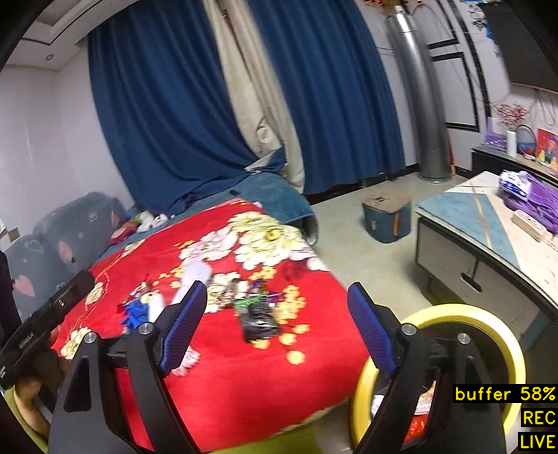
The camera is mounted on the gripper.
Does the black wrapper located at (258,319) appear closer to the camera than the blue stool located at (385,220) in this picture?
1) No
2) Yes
2
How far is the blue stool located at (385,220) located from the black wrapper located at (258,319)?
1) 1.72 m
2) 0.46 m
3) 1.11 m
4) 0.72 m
3
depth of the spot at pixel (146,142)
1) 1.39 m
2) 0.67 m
1
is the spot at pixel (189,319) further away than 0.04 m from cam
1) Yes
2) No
1
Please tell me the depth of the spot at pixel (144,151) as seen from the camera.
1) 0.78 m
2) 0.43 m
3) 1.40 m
3
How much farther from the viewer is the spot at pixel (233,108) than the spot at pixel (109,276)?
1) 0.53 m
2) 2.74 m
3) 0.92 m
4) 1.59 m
3
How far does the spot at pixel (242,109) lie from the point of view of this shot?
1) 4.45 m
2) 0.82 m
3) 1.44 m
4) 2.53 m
3
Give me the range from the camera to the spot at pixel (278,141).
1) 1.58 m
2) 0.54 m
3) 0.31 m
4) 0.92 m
1
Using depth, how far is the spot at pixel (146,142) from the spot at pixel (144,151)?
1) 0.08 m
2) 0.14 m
1
